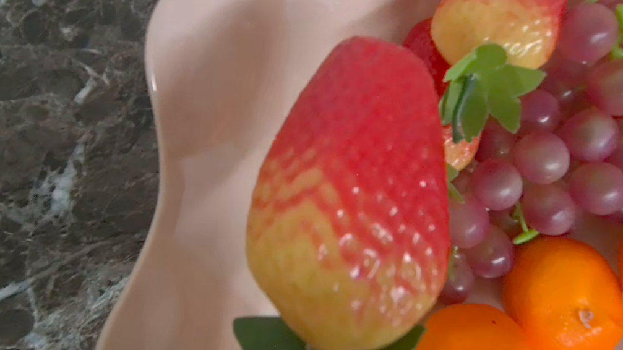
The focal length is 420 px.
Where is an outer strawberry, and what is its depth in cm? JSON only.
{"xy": [347, 223], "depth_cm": 7.3}
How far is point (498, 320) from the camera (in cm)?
14.4
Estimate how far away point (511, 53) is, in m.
0.128
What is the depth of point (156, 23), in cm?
11.2
